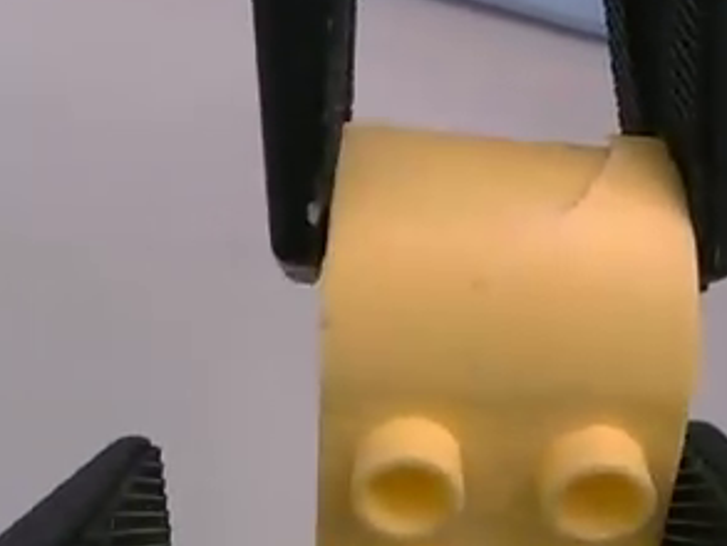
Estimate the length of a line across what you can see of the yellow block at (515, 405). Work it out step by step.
True span ≈ 3.2 cm
Opposite edges: (320, 395), (689, 415)
Apparent span = √((689 − 320)² + (415 − 395)²) = 370 px
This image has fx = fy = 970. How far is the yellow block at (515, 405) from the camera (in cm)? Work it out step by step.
Distance from the camera = focal length × true span ÷ apparent span = 970 × 3.2 ÷ 370 = 8.4 cm
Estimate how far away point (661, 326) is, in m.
0.082
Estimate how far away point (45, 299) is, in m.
0.328
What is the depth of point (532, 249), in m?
0.083
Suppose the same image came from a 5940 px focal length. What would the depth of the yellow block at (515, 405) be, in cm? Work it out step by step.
Distance from the camera = focal length × true span ÷ apparent span = 5940 × 3.2 ÷ 370 = 51.4 cm
